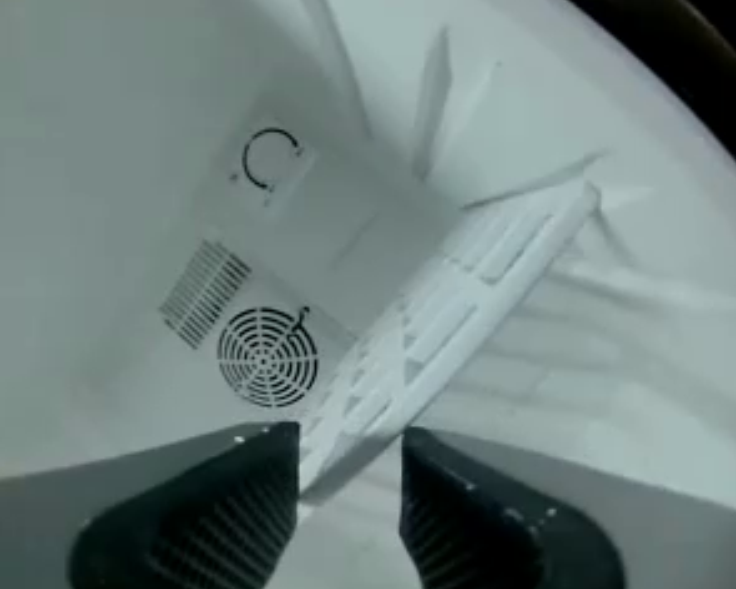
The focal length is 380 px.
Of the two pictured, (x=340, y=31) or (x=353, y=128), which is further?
(x=353, y=128)

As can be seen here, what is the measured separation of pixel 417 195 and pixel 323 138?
0.080 metres

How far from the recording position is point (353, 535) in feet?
0.995

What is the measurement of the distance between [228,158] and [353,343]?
16.9cm

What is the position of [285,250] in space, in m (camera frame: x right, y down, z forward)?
(-0.061, -0.032, 0.273)

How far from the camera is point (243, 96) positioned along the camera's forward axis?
0.240 metres

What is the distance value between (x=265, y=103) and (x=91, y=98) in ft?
0.439

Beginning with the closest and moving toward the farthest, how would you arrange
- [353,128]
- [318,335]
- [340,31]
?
[340,31], [353,128], [318,335]

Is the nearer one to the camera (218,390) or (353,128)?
(353,128)

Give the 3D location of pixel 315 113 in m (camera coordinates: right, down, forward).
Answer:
(-0.037, -0.129, 0.247)

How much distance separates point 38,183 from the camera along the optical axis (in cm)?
14.6

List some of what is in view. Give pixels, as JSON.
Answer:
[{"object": "shelf", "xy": [470, 278]}]

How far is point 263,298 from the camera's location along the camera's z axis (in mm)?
281

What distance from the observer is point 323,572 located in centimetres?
31.5

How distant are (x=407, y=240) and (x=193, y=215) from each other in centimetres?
16.8

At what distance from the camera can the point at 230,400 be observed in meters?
0.300

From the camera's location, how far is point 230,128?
0.836 ft

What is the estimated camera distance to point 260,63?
0.229 m
